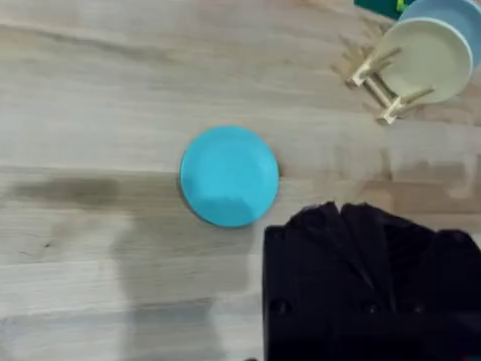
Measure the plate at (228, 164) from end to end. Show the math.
True size: about 11.4 cm
Opposite edges: (228, 126), (228, 227)
Size in the image = 227 - 126 = 101 px
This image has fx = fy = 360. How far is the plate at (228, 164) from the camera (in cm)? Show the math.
Distance from the camera = focal length * true size / size in the image = 360 * 11.4 / 101 = 40.6 cm
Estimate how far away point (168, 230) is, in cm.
39.4
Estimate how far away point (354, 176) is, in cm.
48.4
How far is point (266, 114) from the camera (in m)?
0.45
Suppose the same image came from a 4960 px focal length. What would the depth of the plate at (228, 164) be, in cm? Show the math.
Distance from the camera = focal length * true size / size in the image = 4960 * 11.4 / 101 = 559.8 cm
